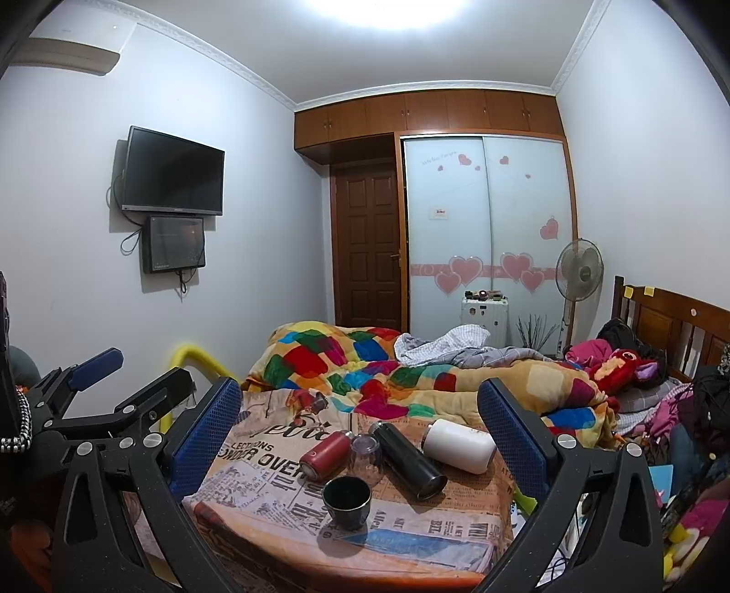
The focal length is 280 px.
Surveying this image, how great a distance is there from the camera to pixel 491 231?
6.873ft

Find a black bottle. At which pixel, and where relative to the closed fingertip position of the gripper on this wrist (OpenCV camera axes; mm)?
(409, 460), offset (94, 247, 315)

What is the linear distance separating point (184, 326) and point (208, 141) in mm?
1206

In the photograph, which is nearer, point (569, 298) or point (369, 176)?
point (569, 298)

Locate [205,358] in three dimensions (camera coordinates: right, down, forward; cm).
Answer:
(-90.7, 34.1, 150.0)

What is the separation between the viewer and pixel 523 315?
6.841ft

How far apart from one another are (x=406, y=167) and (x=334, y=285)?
1621 millimetres

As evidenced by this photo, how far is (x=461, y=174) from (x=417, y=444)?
2.176m

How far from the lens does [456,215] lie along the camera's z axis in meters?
2.181

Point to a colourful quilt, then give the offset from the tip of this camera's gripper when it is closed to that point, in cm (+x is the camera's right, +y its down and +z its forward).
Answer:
(411,370), offset (21.7, 23.4, 95.6)

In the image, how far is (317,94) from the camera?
218.5 cm

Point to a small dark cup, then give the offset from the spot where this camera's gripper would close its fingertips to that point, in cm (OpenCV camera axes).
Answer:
(347, 502), offset (-1.5, 29.0, 24.6)

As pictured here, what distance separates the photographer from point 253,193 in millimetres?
1999

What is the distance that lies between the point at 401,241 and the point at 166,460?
7.887 ft

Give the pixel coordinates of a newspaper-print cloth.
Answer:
[256,461]

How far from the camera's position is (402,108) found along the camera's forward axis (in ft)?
6.925

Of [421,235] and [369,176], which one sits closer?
[421,235]

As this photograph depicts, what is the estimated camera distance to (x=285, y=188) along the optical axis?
2435mm

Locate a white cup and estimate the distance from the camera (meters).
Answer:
(460, 446), 0.448 meters

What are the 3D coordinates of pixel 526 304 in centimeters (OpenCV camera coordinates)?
(142.9, 2.1, 206.8)

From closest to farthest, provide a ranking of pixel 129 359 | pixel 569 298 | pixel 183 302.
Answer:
pixel 129 359 < pixel 183 302 < pixel 569 298

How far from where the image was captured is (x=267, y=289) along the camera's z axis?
224.8 cm

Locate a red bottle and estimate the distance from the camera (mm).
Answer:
(323, 455), 478 mm
